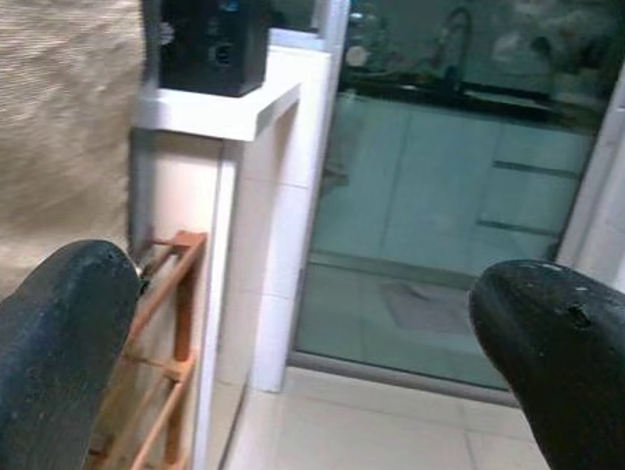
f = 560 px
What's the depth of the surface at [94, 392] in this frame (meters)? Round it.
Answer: about 0.08 m
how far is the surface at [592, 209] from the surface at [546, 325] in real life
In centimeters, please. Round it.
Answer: about 118 cm
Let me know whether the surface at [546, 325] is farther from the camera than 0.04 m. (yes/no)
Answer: yes
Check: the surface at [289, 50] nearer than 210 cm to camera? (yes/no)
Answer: yes
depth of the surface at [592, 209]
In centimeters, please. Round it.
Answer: about 114 cm
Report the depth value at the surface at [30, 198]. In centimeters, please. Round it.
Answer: about 29 cm
